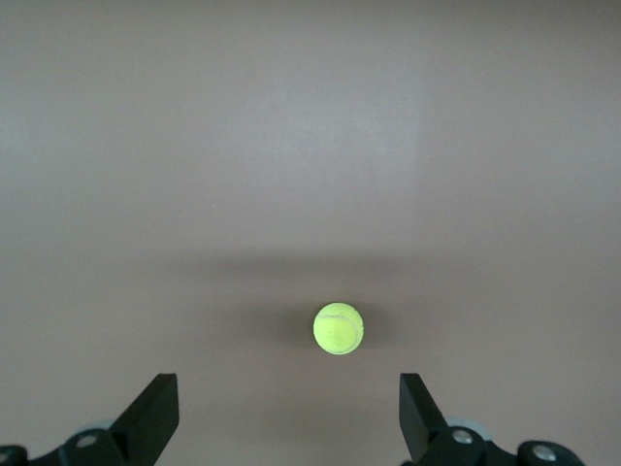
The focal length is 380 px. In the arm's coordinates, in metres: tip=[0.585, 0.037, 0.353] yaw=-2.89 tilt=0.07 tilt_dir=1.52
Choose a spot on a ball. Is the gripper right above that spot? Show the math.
Ball: at (340, 325)
Where the gripper would land: (311, 243)
Gap right in the picture ~ 0.035 m
Gap up in the picture ~ -0.096 m
Picture right, in the arm's axes = (cos(yaw), sin(yaw)) = (cos(-2.89), sin(-2.89)) = (-0.969, -0.249)
Picture up, in the arm's axes = (-sin(yaw), cos(yaw)) = (0.249, -0.969)
Move = gap right * picture right + gap up * picture up = 0.035 * (-0.969, -0.249) + (-0.096) * (0.249, -0.969) = (-0.058, 0.084) m
Goal = tip + move = (0.585, 0.037) + (-0.058, 0.084) = (0.527, 0.121) m
Length of the move = sqrt((-0.058)**2 + 0.084**2) = 0.102 m
Lined up (within 0.02 m)? 0.102 >= 0.02, so no
